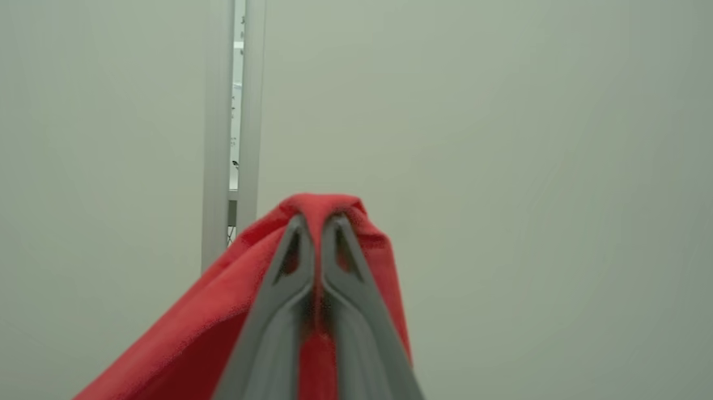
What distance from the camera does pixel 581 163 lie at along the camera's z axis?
625 millimetres

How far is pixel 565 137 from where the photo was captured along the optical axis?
24.55 inches

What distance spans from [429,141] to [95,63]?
0.542m

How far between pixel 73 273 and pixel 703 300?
96.2 centimetres

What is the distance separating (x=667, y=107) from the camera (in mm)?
629

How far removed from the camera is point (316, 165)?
0.607m

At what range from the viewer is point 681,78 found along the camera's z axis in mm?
629

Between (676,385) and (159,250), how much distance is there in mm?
802

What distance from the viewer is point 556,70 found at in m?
0.621

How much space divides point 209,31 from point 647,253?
0.735 m

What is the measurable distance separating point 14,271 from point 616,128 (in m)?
0.965

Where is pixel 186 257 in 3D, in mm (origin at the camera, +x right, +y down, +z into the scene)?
(-265, 90, 598)

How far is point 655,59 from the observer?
627mm

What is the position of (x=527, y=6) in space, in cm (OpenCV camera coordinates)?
(25.1, -28.7, 61.7)

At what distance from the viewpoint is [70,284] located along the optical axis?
58.9 cm

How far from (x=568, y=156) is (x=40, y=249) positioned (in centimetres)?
83.5

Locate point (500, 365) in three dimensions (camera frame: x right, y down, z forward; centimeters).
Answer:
(21.0, 24.5, 62.4)

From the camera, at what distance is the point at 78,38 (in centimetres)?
58.0
